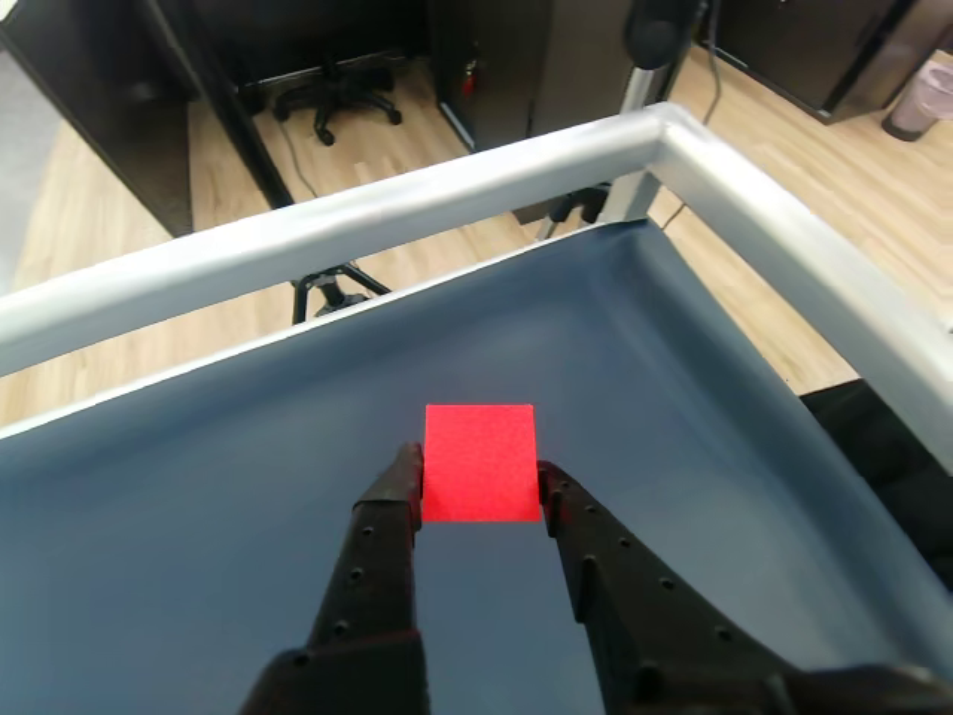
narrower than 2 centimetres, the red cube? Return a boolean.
False
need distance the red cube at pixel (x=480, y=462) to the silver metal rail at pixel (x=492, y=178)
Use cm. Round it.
18 centimetres.
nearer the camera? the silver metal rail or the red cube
The red cube.
